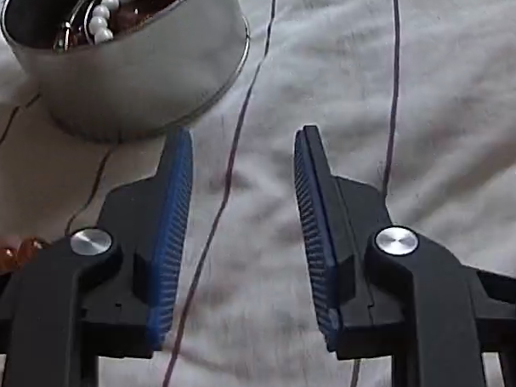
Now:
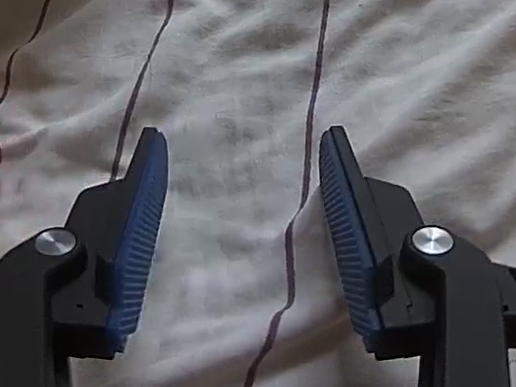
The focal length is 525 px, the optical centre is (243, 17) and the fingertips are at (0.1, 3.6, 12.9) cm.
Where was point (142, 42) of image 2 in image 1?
[200, 224]
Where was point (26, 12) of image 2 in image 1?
[81, 173]
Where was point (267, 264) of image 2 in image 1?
out of view
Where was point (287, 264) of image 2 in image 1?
out of view
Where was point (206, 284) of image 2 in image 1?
out of view
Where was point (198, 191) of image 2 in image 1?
[253, 376]
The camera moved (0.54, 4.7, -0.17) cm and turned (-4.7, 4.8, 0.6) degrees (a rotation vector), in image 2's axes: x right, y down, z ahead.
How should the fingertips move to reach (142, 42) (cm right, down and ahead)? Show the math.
In image 1: (200, 224)
Lens distortion: too large to triangulate
Depth by eye ~ 16.9 cm
Right of the camera = (x - centre x) * depth / focal length = (142 - 243) * 16.9 / 525 = -3.3 cm
Down from the camera = (y - centre y) * depth / focal length = (42 - 17) * 16.9 / 525 = 0.8 cm
From the fingertips = (right, down, depth) - fingertips = (-3.3, 0.8, 16.9) - (0.1, 3.6, 12.9) = (-3.4, -2.8, 4.0) cm
Is that point where the fingertips would close? no
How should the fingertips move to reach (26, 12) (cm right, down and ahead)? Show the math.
In image 1: (81, 173)
Lens distortion: too large to triangulate
Depth by eye ~ 18.8 cm
Right of the camera ~ -8.3 cm
Down from the camera ~ -0.2 cm
From the fingertips = (right, down, depth) - fingertips = (-8.3, -0.2, 18.8) - (0.1, 3.6, 12.9) = (-8.4, -3.8, 5.9) cm
Is that point where the fingertips would close? no
